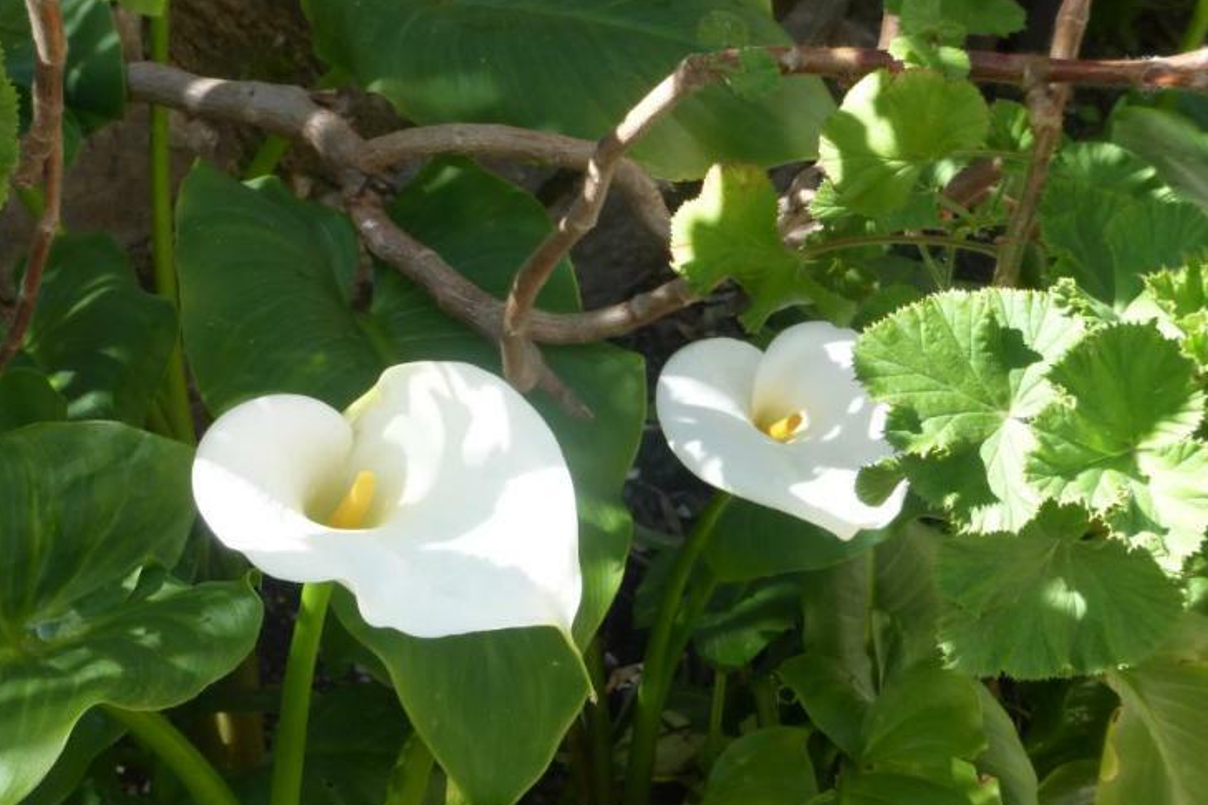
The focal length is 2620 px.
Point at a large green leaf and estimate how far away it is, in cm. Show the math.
Position in the image: (345, 360)
Opposite edges: (279, 186), (565, 723)
Size in pixels = √((565 − 279)² + (723 − 186)²) = 608 px
True size ≈ 29.5 cm
Depth = focal length × true size / size in pixels = 2620 × 29.5 / 608 = 127.1 cm
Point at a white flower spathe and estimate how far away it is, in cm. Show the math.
Position in the image: (403, 501)
Opposite edges: (196, 453), (577, 537)
Size in pixels = √((577 − 196)² + (537 − 453)²) = 390 px
True size ≈ 16.3 cm
Depth = focal length × true size / size in pixels = 2620 × 16.3 / 390 = 109.5 cm
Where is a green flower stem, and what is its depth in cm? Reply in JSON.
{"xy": [158, 171], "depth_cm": 144.2}
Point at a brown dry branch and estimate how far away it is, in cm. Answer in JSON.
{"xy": [40, 95], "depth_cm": 115.2}
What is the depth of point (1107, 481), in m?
0.953
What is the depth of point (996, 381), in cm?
100.6
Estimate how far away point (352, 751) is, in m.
1.431
